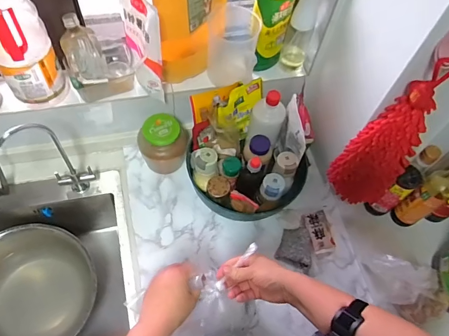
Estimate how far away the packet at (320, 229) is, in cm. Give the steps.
Edge pixels: (313, 213), (326, 252)
True span ≈ 10.0 cm
Apparent span = √((326 − 313)² + (252 − 213)²) = 41 px
Focal length ≈ 360 px
Distance = focal length × true span ÷ apparent span = 360 × 10.0 ÷ 41 = 87.8 cm
